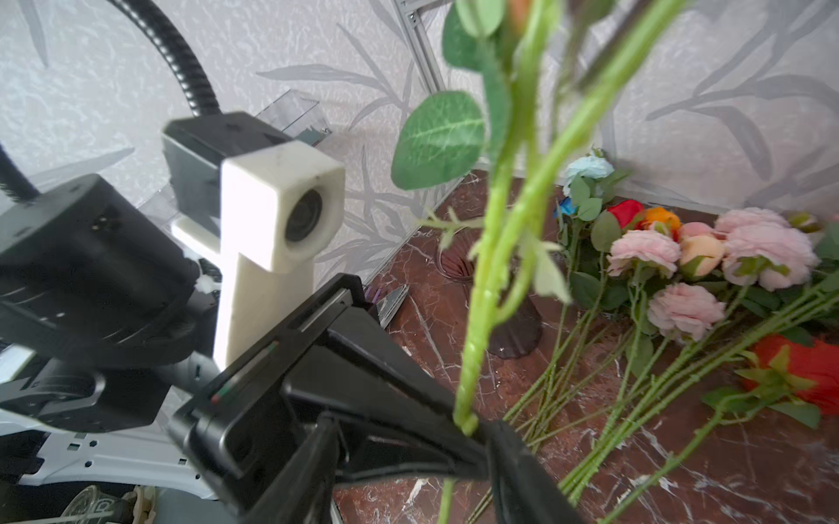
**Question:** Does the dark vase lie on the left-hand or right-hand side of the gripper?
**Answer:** right

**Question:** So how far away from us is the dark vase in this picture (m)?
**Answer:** 0.435

